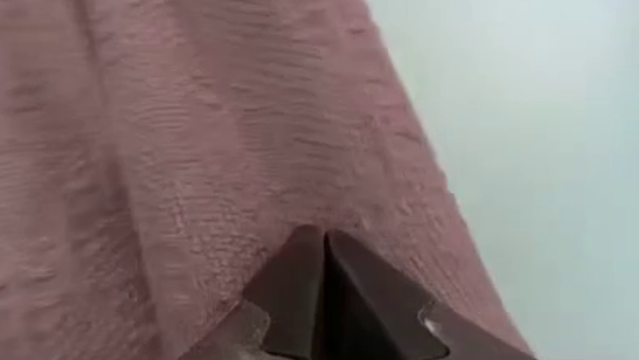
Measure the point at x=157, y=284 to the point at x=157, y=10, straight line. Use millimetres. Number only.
63
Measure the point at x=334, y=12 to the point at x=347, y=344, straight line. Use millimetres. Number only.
79
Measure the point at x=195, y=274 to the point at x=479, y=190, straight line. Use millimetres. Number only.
70
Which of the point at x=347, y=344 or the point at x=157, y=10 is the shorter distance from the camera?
point at x=347, y=344
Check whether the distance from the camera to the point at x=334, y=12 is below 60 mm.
no
